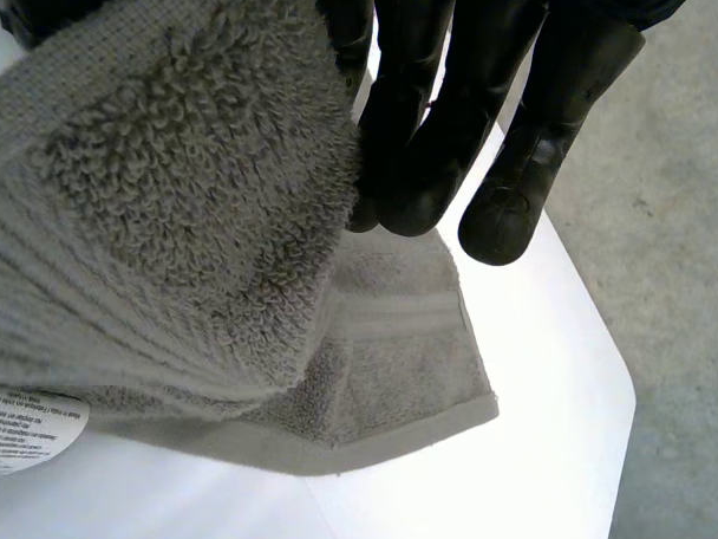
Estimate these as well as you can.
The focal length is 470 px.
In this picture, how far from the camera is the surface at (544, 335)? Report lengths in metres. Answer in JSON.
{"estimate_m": 0.497}

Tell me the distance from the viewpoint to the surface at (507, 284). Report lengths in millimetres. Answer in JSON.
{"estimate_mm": 481}

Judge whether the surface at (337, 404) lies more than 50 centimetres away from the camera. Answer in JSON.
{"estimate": false}

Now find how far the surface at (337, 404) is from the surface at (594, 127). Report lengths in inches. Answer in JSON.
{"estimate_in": 20.8}

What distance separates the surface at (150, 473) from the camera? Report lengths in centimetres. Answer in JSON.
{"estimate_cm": 18.0}

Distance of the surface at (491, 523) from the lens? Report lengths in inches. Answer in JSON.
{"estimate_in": 12.5}

